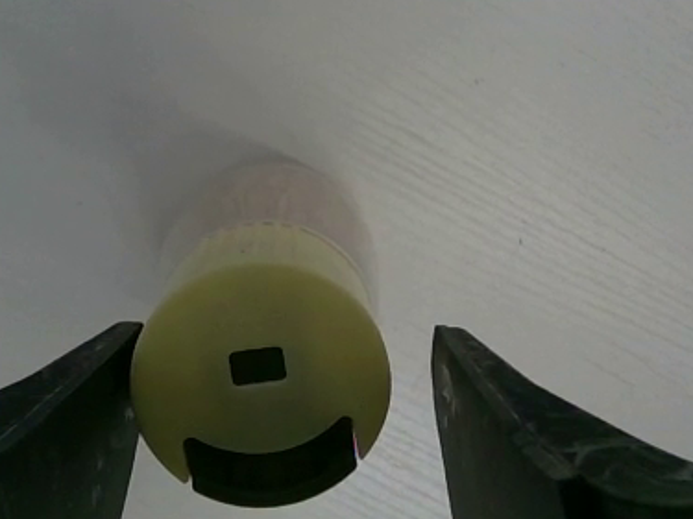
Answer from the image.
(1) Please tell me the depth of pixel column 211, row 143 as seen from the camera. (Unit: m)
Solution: 0.223 metres
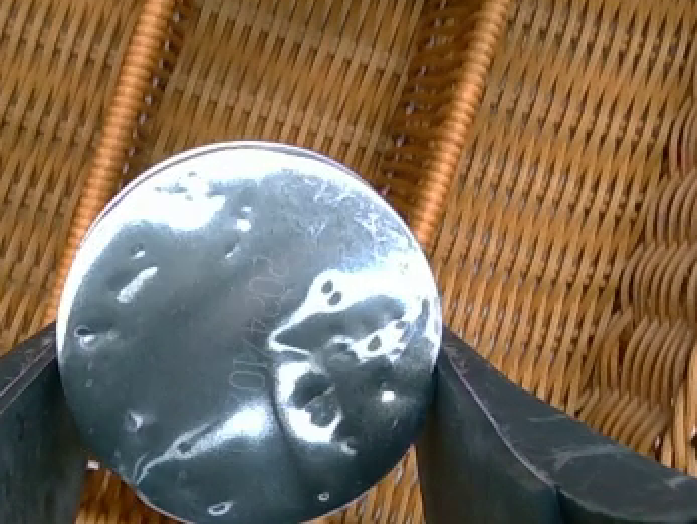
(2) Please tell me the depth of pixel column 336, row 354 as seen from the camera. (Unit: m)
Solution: 0.113 metres
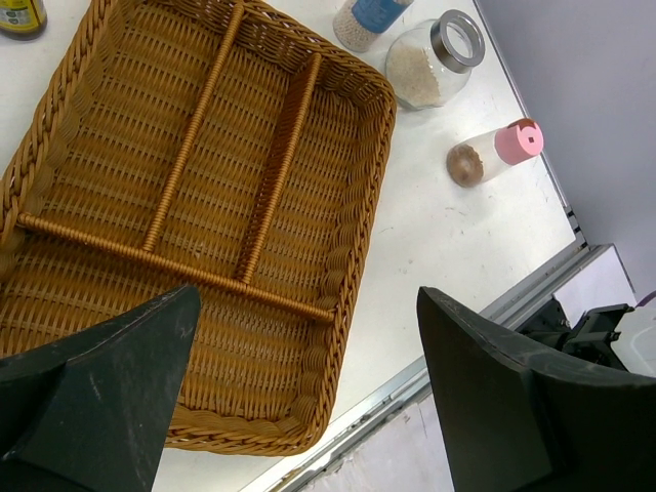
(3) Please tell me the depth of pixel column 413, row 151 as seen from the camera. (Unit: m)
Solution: 0.529 metres
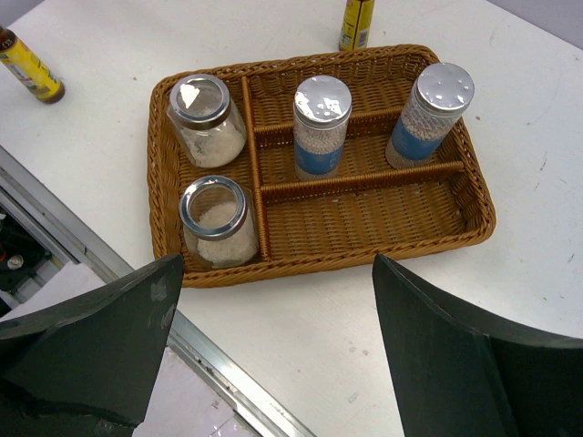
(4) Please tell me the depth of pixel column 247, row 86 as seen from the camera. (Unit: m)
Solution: 0.478 metres
